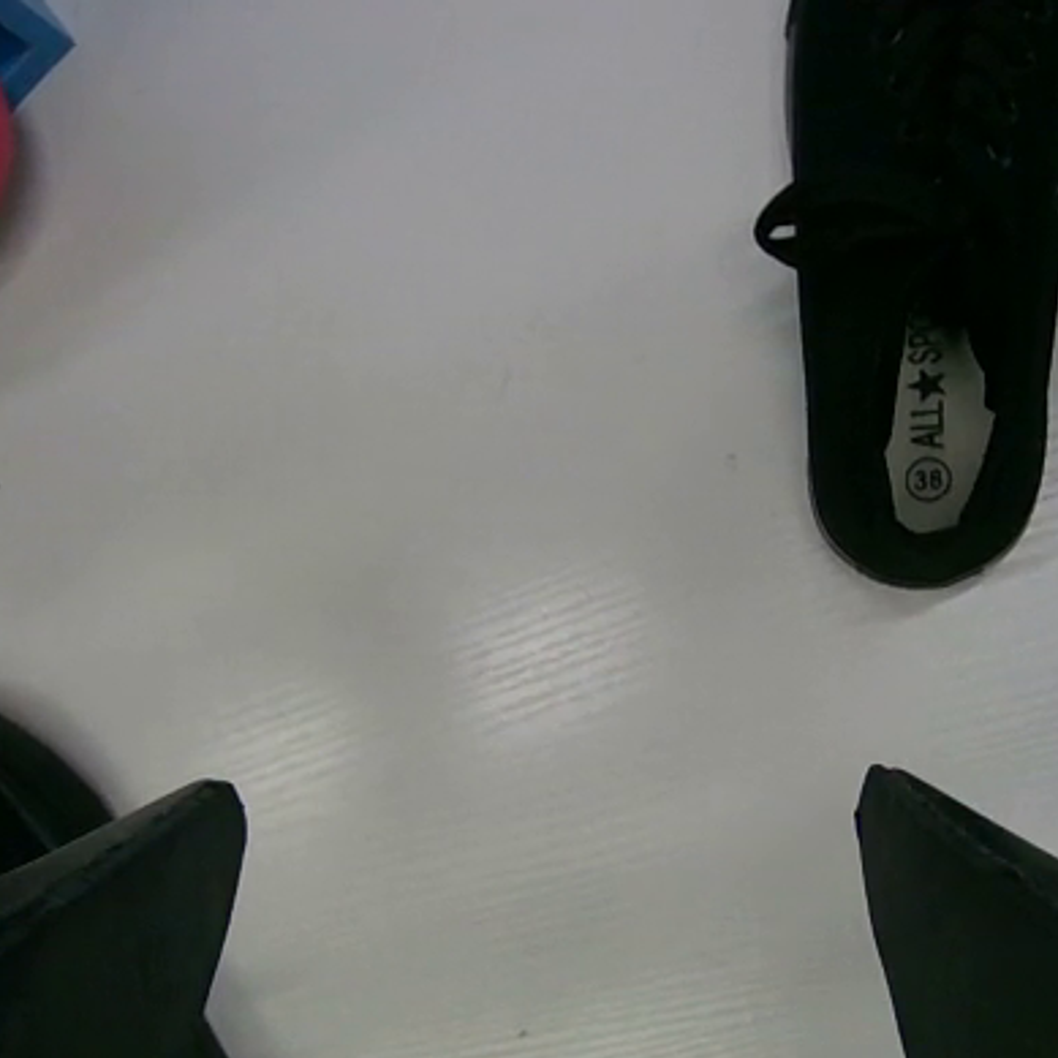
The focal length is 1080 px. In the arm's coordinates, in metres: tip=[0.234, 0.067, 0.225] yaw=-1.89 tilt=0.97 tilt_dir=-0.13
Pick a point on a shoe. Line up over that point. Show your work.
Shoe: pixel (939, 110)
Spot straight below the gripper: (739, 764)
Gap right in the picture ≈ 0.064 m
Gap up in the picture ≈ 0.166 m
Picture right, in the arm's axes = (cos(yaw), sin(yaw)) = (cos(-1.89), sin(-1.89)) = (-0.314, -0.949)
Picture up, in the arm's axes = (-sin(yaw), cos(yaw)) = (0.949, -0.314)
Move = gap right × picture right + gap up × picture up = 0.064 × (-0.314, -0.949) + 0.166 × (0.949, -0.314) = (0.137, -0.113) m
Target = tip + move = (0.234, 0.067) + (0.137, -0.113) = (0.371, -0.046) m
Distance to move = √(0.137² + (-0.113)²) = 0.178 m
Lined up to begin with (within 0.02 m)? 0.178 ≥ 0.02, so no
